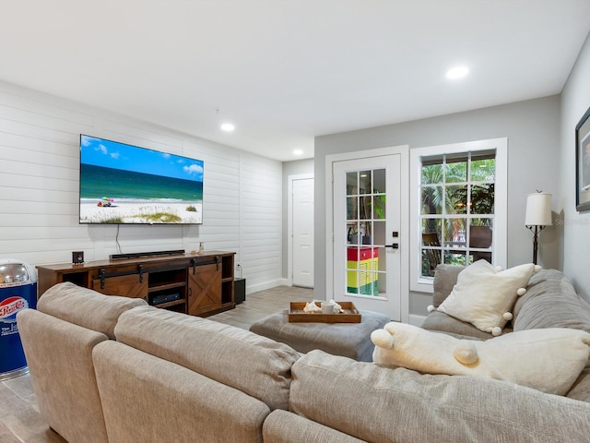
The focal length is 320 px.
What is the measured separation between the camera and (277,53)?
2375 mm

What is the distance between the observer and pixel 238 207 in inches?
211

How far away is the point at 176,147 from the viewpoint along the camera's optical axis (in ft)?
14.4

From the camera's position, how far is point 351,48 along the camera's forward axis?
231 centimetres

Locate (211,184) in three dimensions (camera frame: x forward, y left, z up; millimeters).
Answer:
(4863, 1279, 572)

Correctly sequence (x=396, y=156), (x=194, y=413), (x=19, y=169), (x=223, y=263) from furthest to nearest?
(x=223, y=263), (x=396, y=156), (x=19, y=169), (x=194, y=413)

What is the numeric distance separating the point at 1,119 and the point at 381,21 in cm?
333

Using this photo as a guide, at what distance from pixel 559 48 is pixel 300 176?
13.9 feet

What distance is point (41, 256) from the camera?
311 centimetres

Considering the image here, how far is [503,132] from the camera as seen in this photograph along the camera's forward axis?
11.0 ft

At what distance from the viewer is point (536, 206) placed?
2.84m

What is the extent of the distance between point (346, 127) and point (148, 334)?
11.9 ft

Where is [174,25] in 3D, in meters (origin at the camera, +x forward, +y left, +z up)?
(2.06, 0.78, 1.27)

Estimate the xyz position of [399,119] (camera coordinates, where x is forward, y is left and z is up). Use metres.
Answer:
(3.83, -1.26, 1.23)

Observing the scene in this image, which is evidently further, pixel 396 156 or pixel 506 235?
pixel 396 156

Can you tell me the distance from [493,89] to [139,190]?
396 centimetres

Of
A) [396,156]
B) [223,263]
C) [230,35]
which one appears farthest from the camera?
[223,263]

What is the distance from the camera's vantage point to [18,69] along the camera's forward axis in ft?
8.72

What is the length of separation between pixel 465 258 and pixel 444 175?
983mm

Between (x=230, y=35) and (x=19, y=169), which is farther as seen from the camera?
(x=19, y=169)

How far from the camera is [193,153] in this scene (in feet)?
15.2

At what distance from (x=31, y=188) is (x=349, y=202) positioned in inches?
138

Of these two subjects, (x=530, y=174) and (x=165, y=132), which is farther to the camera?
(x=165, y=132)
